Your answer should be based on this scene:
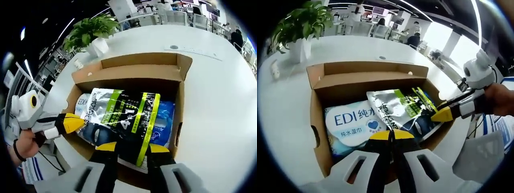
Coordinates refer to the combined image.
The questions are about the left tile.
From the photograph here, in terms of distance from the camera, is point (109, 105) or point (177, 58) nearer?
point (109, 105)

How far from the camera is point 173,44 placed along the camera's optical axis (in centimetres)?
29.4

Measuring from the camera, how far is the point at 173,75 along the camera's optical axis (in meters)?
0.13

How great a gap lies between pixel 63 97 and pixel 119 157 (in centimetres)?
55.8

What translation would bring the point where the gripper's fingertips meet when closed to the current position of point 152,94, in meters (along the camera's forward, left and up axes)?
(0.005, -0.022, 0.070)

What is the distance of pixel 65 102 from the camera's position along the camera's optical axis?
0.38 m

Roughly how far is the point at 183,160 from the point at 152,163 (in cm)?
12.0

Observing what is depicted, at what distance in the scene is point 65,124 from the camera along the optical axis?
0.12m

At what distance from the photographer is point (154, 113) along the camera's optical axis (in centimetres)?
12.0

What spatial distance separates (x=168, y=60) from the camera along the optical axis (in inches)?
8.50

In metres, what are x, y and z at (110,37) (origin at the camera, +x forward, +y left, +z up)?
(0.721, 0.250, 0.762)

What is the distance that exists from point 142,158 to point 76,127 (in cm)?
13.6

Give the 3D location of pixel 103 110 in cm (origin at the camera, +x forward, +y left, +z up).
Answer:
(15.4, 5.5, -1.3)

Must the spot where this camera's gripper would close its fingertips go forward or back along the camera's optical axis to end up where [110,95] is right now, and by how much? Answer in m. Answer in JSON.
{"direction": "forward", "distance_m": 0.033}

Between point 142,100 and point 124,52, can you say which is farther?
point 124,52

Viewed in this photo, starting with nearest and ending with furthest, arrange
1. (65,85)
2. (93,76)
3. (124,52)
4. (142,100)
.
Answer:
(142,100), (93,76), (124,52), (65,85)

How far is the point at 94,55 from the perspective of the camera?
0.47m

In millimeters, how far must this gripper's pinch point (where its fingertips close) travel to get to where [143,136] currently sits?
20

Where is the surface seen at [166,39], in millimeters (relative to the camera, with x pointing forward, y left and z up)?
(334, -185, 353)

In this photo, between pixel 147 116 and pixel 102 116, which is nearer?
pixel 147 116

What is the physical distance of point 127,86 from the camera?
0.529ft

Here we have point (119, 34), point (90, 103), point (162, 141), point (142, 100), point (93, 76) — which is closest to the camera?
point (162, 141)

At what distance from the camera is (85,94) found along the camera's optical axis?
218 millimetres

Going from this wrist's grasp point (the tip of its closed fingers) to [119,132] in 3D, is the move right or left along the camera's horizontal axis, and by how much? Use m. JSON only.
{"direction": "left", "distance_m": 0.031}

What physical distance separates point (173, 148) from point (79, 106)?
234 mm

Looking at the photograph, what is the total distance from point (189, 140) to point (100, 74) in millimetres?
289

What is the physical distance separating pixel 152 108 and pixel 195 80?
0.18 meters
